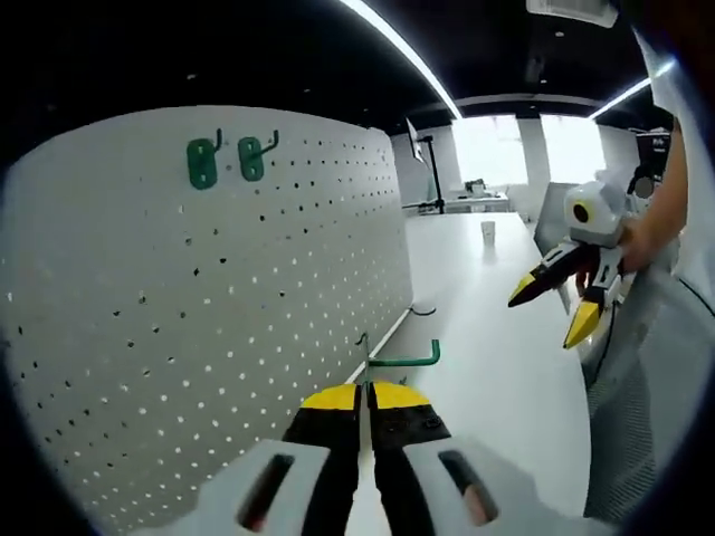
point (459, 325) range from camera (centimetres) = 42.1
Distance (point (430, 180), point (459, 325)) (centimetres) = 193.0
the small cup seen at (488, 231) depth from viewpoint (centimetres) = 89.2
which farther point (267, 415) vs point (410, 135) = point (410, 135)
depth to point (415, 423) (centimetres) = 6.6
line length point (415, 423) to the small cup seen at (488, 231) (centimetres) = 100.6
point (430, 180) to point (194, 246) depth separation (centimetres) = 187.2
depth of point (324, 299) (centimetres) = 28.4
